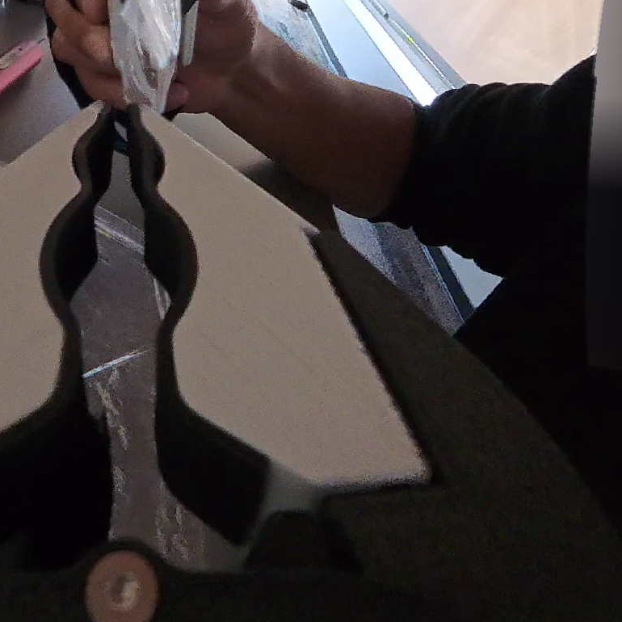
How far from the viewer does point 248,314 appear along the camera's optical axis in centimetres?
8.4

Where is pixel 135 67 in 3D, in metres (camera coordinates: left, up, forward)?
(0.044, 0.061, 0.151)

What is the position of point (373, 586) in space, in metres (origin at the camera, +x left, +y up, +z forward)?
(-0.003, -0.021, 0.061)

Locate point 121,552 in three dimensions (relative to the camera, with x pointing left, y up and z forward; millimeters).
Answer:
(17, -20, 59)

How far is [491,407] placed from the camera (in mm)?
83

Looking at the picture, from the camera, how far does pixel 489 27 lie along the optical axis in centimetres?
316.8

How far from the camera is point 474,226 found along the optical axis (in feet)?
1.668

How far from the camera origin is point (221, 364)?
0.078 meters

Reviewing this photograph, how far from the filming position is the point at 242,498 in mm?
76

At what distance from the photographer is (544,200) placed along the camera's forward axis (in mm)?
472

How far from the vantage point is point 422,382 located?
83mm

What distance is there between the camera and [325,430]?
0.247 ft
